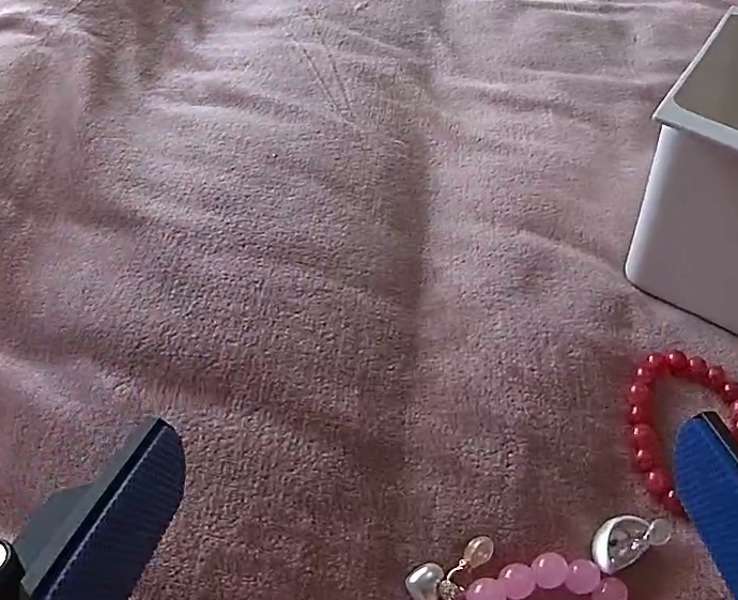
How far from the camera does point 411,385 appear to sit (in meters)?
0.243

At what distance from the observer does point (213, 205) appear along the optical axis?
11.05 inches

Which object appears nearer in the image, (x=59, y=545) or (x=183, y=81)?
(x=59, y=545)

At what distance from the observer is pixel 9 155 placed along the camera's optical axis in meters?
0.295

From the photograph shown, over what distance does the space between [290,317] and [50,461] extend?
4.05 inches

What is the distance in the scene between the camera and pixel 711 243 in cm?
25.2

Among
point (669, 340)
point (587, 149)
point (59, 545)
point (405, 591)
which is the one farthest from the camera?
point (587, 149)

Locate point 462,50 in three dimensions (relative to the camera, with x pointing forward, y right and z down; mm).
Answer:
(448, 66, -180)

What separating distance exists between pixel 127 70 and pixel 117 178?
0.397 ft

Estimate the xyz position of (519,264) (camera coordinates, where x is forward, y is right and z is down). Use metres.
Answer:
(0.287, 0.067, -0.015)

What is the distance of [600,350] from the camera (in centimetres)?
25.7

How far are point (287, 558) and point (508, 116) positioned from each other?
28.9 centimetres

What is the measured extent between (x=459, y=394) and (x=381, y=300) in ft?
0.172

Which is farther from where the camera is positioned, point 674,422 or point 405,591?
point 674,422

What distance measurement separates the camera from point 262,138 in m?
0.323

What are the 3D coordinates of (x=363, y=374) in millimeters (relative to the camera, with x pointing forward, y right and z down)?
(237, -2, 27)

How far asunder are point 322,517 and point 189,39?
0.338 meters

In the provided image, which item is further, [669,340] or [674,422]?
[669,340]

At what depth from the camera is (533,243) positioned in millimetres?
299

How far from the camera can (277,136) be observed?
0.325m

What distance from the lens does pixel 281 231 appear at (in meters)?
0.276

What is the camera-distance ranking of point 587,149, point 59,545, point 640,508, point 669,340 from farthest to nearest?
point 587,149 > point 669,340 > point 640,508 > point 59,545

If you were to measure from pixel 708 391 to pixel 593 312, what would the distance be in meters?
0.061
